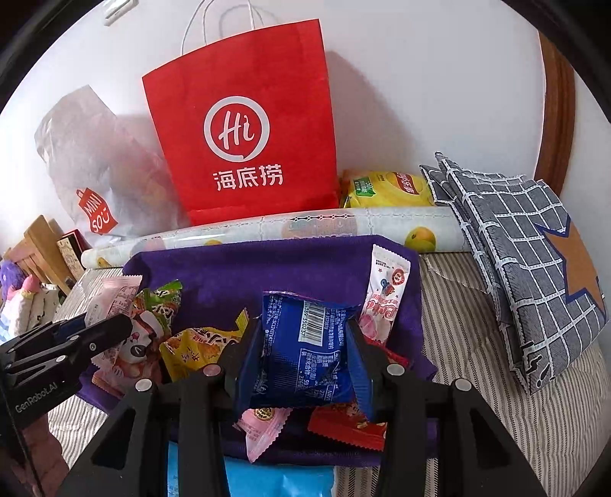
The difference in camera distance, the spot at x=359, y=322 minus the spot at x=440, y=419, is 10 centimeters.
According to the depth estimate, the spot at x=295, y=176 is 27 centimeters from the camera.
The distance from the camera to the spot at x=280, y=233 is 26 centimeters.
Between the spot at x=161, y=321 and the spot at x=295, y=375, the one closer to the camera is the spot at x=295, y=375.
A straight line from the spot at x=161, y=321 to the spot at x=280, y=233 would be 16 centimeters long.
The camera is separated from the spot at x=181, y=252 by 27 centimeters.
